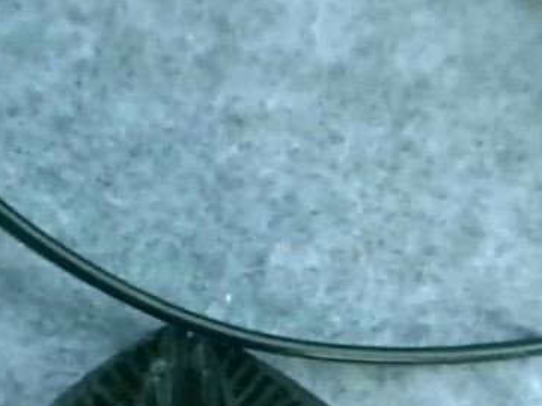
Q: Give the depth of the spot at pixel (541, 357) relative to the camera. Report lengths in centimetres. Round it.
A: 13 cm.
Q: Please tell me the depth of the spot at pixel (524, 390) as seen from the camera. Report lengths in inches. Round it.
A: 5 in.
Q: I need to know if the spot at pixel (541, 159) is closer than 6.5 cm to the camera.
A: No.
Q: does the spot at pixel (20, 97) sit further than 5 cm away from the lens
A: Yes.
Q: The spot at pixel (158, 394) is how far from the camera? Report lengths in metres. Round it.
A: 0.11 m.
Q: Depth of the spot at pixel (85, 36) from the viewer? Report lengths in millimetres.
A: 124 mm.
